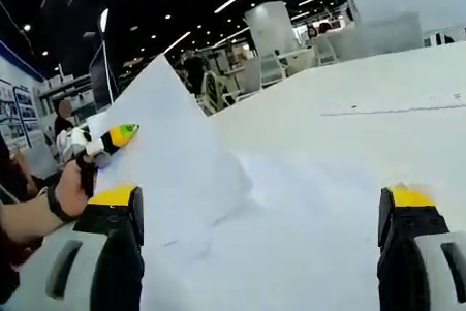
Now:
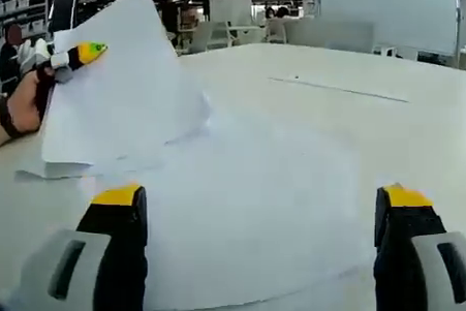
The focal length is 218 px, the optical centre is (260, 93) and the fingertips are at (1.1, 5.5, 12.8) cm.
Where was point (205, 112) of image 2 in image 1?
[245, 183]
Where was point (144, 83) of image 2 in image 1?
[180, 161]
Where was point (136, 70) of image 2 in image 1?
[171, 148]
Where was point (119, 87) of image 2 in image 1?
[157, 168]
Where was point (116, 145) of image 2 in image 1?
[163, 230]
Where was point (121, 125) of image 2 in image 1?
[166, 208]
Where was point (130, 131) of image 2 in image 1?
[176, 213]
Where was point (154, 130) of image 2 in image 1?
[198, 209]
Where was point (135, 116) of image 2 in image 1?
[178, 197]
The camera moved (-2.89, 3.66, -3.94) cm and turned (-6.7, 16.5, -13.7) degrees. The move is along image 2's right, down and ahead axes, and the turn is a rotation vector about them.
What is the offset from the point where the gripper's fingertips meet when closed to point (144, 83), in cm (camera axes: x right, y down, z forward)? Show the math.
Match in image 1: (180, 161)
Lens distortion: too large to triangulate
Estimated depth ≈ 26.0 cm
Right of the camera ≈ -15.5 cm
Down from the camera ≈ -1.3 cm
Offset = (right, down, depth) − fingertips = (-15.5, -1.3, 26.0) − (1.1, 5.5, 12.8) = (-16.6, -6.8, 13.2) cm
Between the fingers? no
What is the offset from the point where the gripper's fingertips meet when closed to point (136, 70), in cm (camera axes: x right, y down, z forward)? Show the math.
Match in image 1: (171, 148)
Lens distortion: too large to triangulate
Estimated depth ≈ 26.8 cm
Right of the camera ≈ -17.3 cm
Down from the camera ≈ -3.1 cm
Offset = (right, down, depth) − fingertips = (-17.3, -3.1, 26.8) − (1.1, 5.5, 12.8) = (-18.4, -8.6, 14.0) cm
Between the fingers? no
